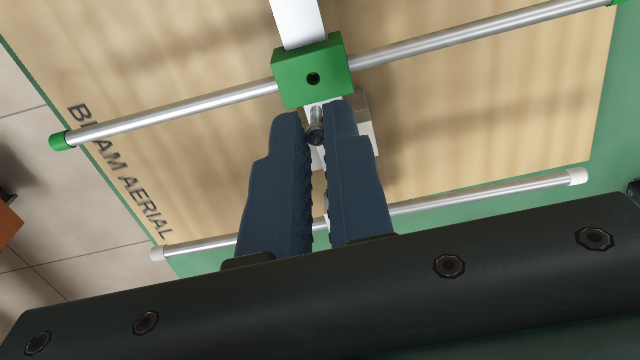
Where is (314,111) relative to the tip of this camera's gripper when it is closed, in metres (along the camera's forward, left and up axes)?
(0.009, 0.001, 0.008)

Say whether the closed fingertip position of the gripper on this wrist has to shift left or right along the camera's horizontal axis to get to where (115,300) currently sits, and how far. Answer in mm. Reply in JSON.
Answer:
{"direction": "left", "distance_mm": 36}

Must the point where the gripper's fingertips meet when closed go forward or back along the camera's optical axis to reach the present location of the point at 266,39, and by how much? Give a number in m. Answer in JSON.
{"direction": "forward", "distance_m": 0.077}

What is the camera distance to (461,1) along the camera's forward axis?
0.218 meters

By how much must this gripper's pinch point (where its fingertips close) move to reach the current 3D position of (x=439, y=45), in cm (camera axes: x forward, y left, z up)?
(2.1, -5.5, 4.0)

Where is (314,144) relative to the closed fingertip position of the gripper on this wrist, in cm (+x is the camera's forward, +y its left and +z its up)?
(-0.2, 0.1, -0.6)

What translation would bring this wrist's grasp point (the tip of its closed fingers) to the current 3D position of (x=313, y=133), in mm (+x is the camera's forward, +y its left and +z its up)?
(-3, 1, -2)

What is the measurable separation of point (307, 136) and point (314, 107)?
2.1cm

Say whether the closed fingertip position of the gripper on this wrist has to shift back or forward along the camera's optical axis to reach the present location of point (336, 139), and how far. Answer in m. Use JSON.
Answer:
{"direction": "back", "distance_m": 0.031}

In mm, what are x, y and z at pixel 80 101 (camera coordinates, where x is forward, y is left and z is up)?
(249, 153, 50)

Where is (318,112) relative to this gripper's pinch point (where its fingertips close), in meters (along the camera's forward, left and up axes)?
(0.008, -0.001, 0.008)

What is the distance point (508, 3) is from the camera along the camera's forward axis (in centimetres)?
21.9

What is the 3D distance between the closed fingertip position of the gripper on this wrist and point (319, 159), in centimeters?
7.6

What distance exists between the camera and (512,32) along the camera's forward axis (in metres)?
0.229

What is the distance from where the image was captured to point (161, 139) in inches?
10.50

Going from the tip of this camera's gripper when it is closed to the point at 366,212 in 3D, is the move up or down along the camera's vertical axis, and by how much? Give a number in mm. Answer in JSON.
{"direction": "down", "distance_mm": 27}

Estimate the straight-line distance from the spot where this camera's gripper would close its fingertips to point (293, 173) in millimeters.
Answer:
43

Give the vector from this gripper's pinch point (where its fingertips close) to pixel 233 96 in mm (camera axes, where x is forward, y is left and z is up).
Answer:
(34, 40, 20)
